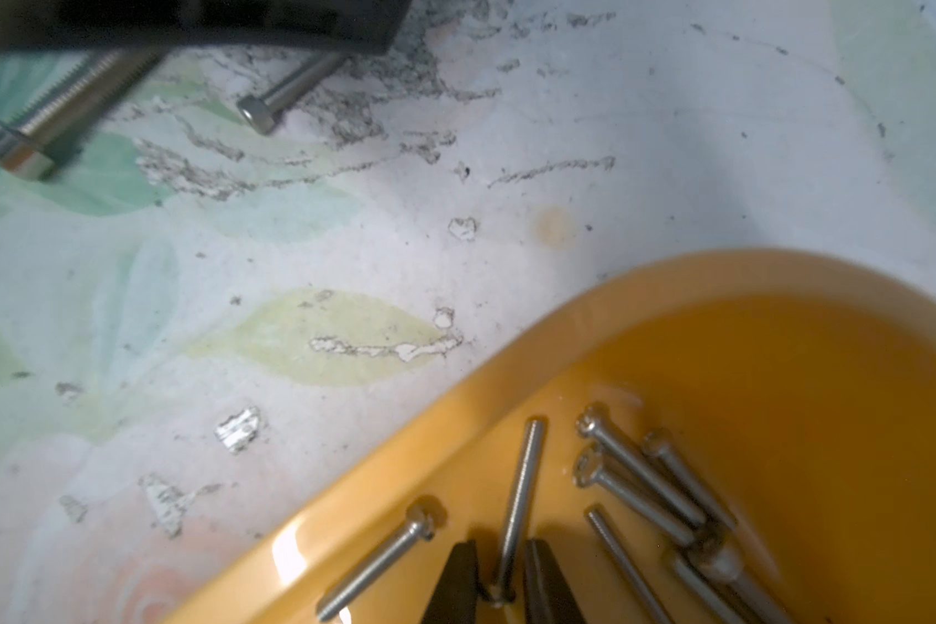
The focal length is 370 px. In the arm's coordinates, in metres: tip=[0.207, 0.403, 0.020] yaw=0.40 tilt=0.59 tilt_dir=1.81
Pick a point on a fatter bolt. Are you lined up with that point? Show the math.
Fatter bolt: at (54, 120)
Spot straight below the gripper: (494, 554)
Offset right in the image: about -0.116 m
Offset up in the image: about 0.104 m
Image right, in the arm's axes = (cos(yaw), sin(yaw)) = (cos(0.40), sin(0.40)) = (0.921, 0.389)
Image up, in the arm's axes = (-sin(yaw), cos(yaw)) = (-0.389, 0.921)
Move = offset right * image right + offset up * image up = -0.116 * (0.921, 0.389) + 0.104 * (-0.389, 0.921) = (-0.147, 0.051) m
Goal = tip + move = (0.207, 0.403) + (-0.147, 0.051) = (0.060, 0.454) m
Distance to move = sqrt((-0.147)^2 + 0.051^2) = 0.156 m
Lined up (within 0.02 m)? 0.156 >= 0.02, so no
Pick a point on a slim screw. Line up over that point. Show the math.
Slim screw: at (522, 487)
Spot straight below the gripper: (494, 554)
Offset right in the image: about 0.008 m
Offset up in the image: about 0.015 m
Image right, in the arm's axes = (cos(yaw), sin(yaw)) = (cos(0.40), sin(0.40)) = (0.921, 0.389)
Image up, in the arm's axes = (-sin(yaw), cos(yaw)) = (-0.389, 0.921)
Move = offset right * image right + offset up * image up = 0.008 * (0.921, 0.389) + 0.015 * (-0.389, 0.921) = (0.002, 0.017) m
Goal = tip + move = (0.207, 0.403) + (0.002, 0.017) = (0.209, 0.420) m
Distance to move = sqrt(0.002^2 + 0.017^2) = 0.017 m
Lined up before the move (within 0.02 m)? 0.017 < 0.02, so yes
